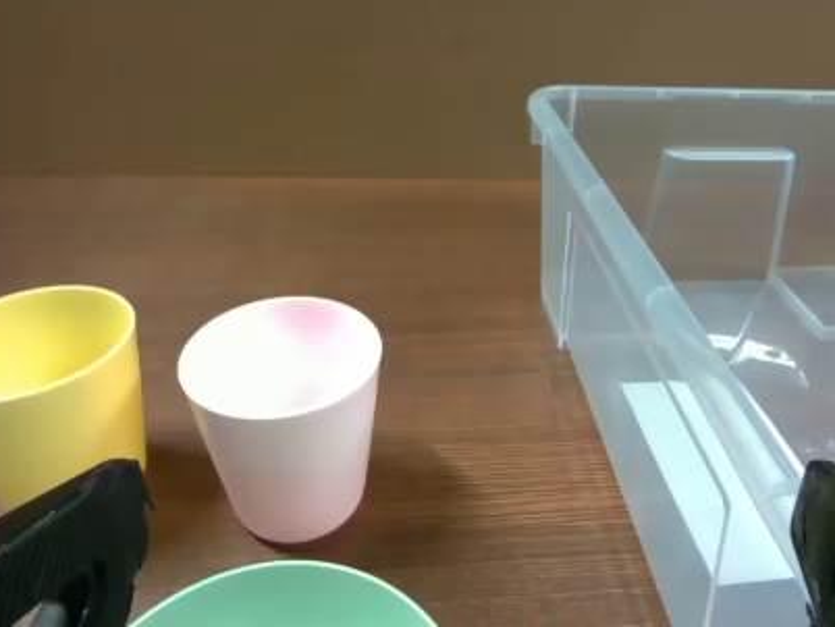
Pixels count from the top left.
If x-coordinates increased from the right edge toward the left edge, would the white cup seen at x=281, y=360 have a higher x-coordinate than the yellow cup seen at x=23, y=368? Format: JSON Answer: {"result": "no"}
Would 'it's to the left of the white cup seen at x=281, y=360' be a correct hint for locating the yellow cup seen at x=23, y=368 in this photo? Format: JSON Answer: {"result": "yes"}
